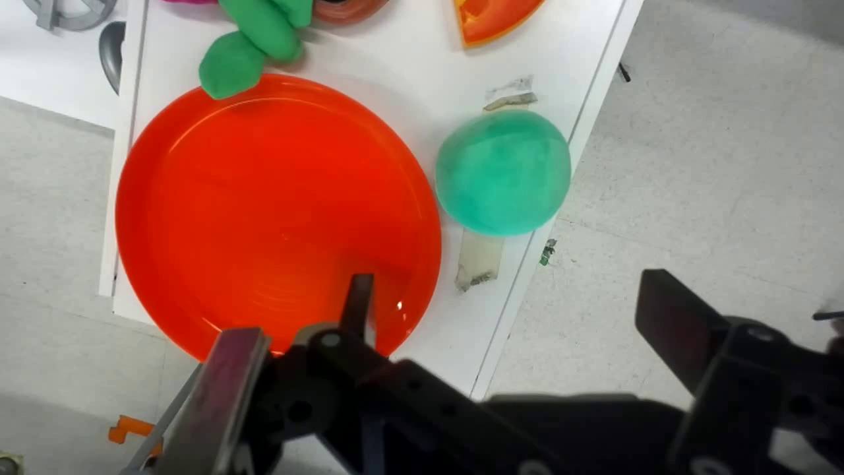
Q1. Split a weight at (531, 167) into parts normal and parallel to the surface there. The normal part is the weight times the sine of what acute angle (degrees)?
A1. about 79°

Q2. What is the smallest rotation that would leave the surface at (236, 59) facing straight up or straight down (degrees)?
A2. about 30°

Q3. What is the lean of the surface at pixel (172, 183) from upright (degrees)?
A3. about 84°

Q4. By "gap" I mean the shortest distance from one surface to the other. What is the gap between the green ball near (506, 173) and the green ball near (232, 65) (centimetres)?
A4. about 9.8 centimetres

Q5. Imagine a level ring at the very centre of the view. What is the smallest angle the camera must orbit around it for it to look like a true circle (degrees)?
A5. about 16°

